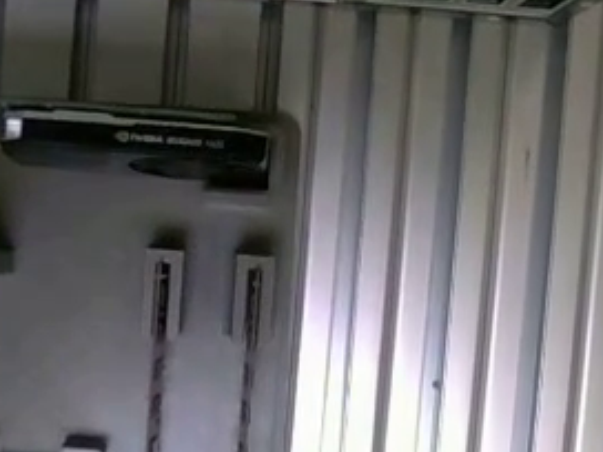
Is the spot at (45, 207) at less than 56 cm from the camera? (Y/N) Y
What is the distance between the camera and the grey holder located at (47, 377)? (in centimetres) 35
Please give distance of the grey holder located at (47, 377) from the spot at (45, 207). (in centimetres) 7
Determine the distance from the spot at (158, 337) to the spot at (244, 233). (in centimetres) 6
